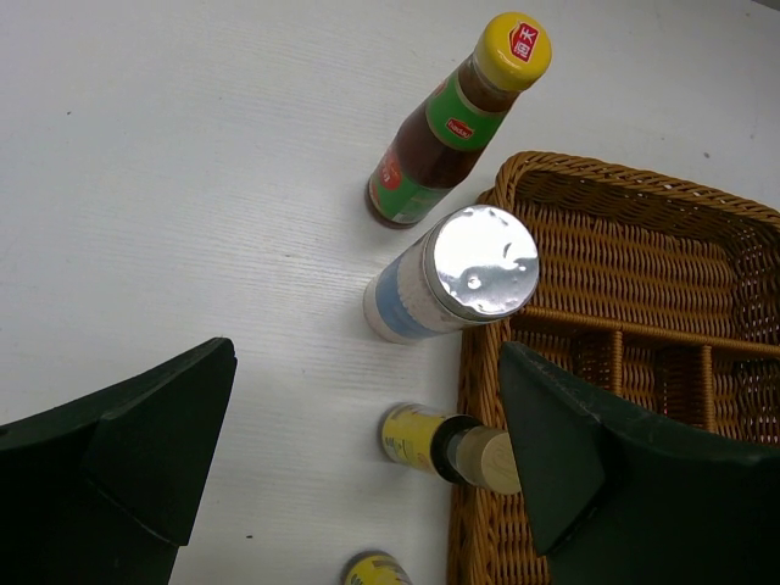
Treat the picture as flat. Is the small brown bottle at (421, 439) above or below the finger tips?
below
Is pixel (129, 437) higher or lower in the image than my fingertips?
lower
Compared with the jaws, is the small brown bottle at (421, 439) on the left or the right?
right
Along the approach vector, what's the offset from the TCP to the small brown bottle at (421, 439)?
about 0.028 m
